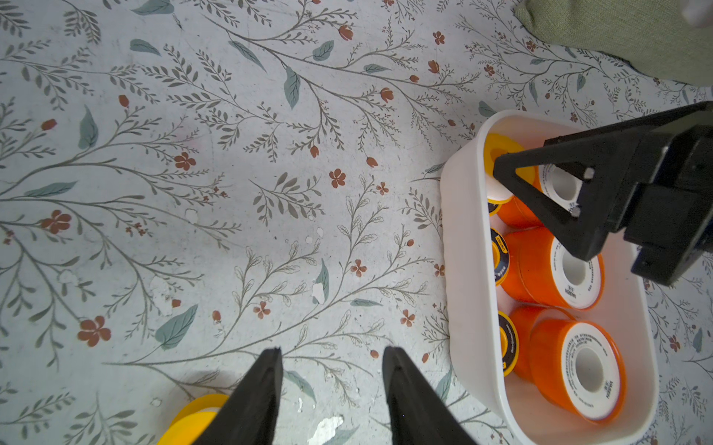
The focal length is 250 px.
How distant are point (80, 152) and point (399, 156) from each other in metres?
0.259

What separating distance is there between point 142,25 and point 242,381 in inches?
10.87

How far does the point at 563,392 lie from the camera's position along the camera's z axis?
19.1 cm

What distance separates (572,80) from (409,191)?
0.978ft

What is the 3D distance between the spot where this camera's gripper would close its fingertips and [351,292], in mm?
122

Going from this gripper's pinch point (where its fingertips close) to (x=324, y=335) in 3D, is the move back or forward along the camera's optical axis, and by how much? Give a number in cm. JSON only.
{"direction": "forward", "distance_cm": 10.9}

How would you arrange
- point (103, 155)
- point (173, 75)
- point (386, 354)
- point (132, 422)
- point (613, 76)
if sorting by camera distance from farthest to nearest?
1. point (613, 76)
2. point (173, 75)
3. point (103, 155)
4. point (132, 422)
5. point (386, 354)

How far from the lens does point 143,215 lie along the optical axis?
0.612 feet

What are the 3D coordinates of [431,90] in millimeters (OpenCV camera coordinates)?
(100, -133, 272)

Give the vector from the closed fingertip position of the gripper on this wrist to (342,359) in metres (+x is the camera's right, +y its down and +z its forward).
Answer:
(0.002, 0.057, 0.110)

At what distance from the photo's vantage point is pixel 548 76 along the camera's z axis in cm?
32.3

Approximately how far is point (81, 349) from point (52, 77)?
0.188m

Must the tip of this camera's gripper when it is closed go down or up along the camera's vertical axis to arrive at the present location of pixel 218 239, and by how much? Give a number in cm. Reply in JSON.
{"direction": "up", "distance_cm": 3.7}

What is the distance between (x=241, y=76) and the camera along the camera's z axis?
0.222 meters

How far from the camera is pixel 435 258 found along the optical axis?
0.242 meters

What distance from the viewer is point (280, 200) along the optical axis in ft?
0.701

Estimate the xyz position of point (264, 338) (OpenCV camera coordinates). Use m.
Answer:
(-0.057, 0.085, 0.193)

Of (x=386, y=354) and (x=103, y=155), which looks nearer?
(x=386, y=354)

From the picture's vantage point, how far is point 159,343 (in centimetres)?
17.6

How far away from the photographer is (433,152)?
26.0 centimetres

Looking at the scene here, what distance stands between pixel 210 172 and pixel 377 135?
0.508ft

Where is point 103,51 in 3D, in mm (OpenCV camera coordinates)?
(-188, -126, 198)

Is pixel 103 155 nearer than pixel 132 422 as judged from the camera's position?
No

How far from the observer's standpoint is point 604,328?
8.61 inches

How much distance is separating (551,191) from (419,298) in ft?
0.471

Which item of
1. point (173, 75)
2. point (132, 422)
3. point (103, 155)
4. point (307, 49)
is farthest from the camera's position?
point (307, 49)

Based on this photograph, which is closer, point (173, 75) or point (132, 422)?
point (132, 422)
